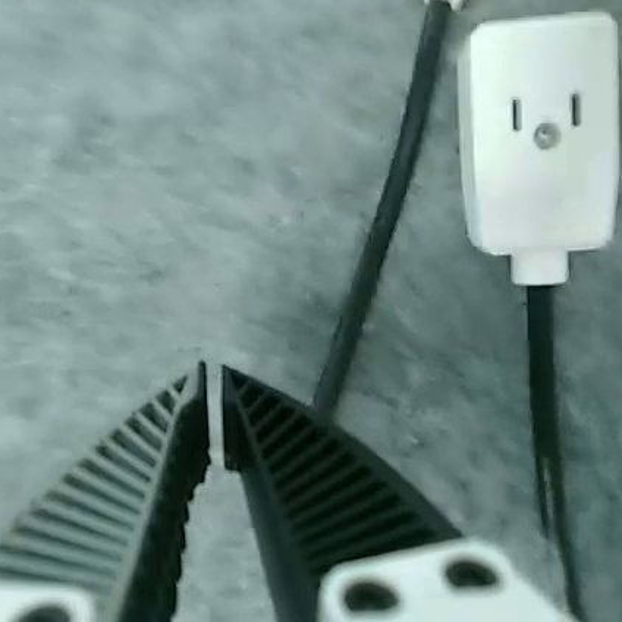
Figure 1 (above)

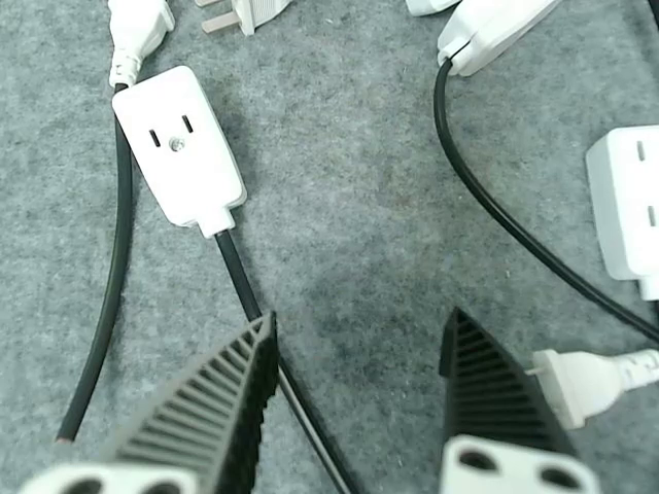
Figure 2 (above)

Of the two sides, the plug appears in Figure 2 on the left.
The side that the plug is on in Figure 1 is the right.
